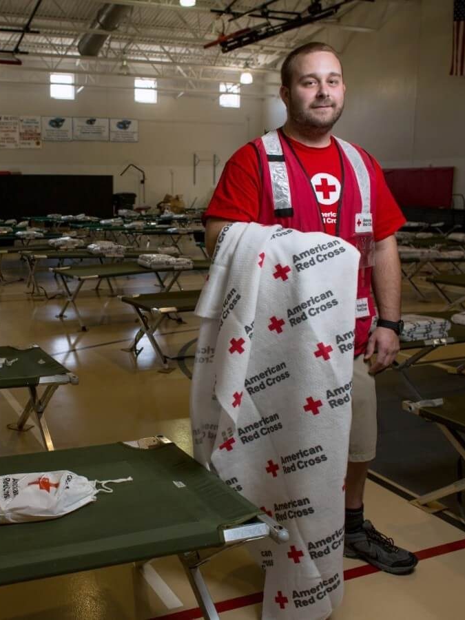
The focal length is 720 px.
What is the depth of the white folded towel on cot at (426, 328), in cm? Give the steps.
Edges: (402, 328), (450, 328)
Physical size ≈ 28.5 cm
Size in pixels = 450 - 402 = 48 px
Depth = focal length · physical size / size in pixels = 720 · 28.5 / 48 = 427.5 cm
